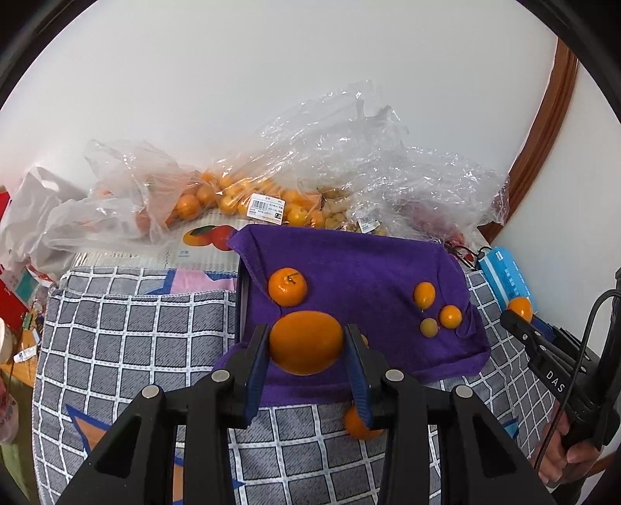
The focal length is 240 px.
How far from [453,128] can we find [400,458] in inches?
21.07

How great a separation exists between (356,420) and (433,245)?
0.30 m

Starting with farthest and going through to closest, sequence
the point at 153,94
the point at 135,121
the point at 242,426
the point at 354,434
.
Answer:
1. the point at 135,121
2. the point at 153,94
3. the point at 354,434
4. the point at 242,426

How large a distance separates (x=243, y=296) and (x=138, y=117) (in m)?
0.35

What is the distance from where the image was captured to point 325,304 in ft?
0.93

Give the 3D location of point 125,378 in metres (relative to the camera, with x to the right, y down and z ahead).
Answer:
(-0.187, 0.112, 0.175)

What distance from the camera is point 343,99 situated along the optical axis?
238 mm

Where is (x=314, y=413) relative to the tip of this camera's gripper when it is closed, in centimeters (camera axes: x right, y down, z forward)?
(0.8, 10.6, 7.4)

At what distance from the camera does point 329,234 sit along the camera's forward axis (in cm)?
32.1

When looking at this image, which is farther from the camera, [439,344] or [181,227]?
[181,227]

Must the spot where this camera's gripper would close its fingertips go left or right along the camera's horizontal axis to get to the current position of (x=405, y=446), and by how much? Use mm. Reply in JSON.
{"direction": "right", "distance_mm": 26}

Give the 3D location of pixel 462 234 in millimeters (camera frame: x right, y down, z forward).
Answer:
(329, -74, 422)

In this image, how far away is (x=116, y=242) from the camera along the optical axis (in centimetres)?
27.3

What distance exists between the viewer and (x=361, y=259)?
1.116 feet

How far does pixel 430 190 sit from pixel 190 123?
392mm

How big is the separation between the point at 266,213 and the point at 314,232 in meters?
0.08

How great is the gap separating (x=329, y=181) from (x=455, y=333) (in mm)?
301

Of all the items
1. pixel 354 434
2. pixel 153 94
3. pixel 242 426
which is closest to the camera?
pixel 242 426

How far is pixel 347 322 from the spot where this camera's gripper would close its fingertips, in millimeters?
153

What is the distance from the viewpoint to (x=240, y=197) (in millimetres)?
341

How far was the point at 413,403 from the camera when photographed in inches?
2.41

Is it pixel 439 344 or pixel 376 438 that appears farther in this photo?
pixel 439 344

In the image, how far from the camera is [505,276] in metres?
0.33

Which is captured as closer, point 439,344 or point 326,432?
point 326,432

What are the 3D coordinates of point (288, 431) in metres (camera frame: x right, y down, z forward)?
(-0.017, 0.152, 0.188)

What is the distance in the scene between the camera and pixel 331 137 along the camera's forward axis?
31.4 centimetres

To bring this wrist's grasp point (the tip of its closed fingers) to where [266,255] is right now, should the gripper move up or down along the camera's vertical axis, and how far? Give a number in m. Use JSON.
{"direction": "up", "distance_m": 0.054}
